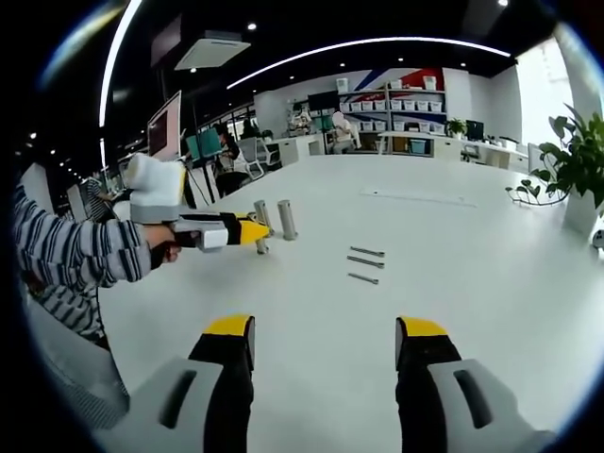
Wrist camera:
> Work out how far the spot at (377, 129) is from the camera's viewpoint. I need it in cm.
Approximately 450.3 cm.
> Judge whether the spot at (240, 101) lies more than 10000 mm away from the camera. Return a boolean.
False
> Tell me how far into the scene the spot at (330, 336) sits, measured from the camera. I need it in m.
Approximately 0.172 m.
